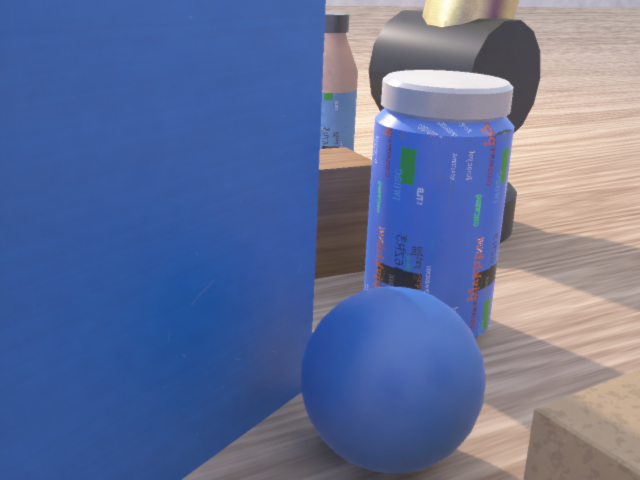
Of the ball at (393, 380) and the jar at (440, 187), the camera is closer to the ball.
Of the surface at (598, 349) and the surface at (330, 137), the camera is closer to the surface at (598, 349).
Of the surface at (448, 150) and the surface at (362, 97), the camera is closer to the surface at (448, 150).
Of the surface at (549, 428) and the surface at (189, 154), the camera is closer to the surface at (549, 428).
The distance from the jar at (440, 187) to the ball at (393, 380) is 0.120 m.
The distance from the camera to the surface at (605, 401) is 0.216 m.
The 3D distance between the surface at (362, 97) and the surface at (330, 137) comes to 0.477 m.
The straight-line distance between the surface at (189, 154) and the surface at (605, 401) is 0.142 m.
